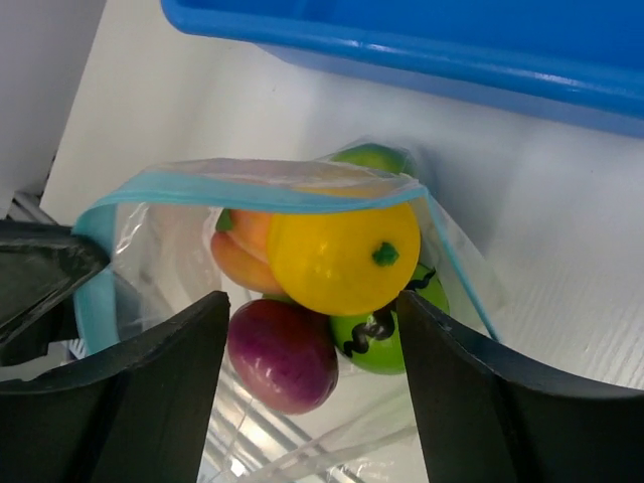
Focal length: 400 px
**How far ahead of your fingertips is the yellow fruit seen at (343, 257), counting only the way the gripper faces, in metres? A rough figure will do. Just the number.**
0.03

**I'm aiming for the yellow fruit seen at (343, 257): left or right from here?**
right

